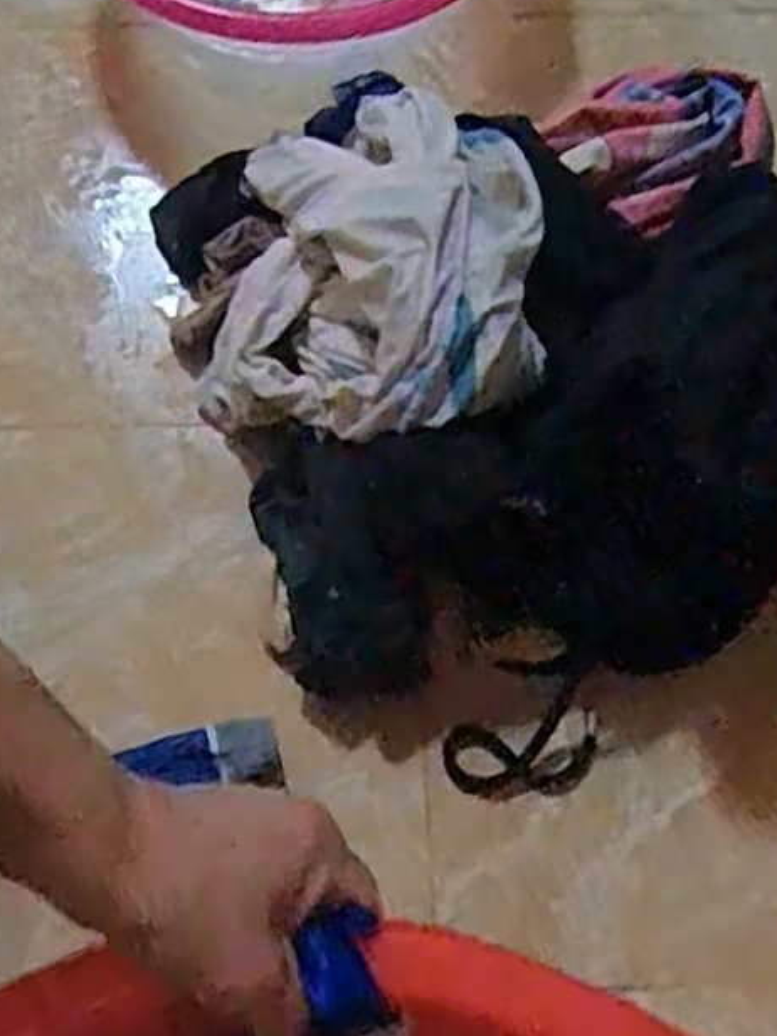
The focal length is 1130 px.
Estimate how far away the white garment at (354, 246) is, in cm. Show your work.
Endpoints: (370, 96), (370, 439)
True size ≈ 18.2 cm
Size in the image = 439 - 96 = 343 px
Distance = focal length * true size / size in the image = 1130 * 18.2 / 343 = 60.0 cm
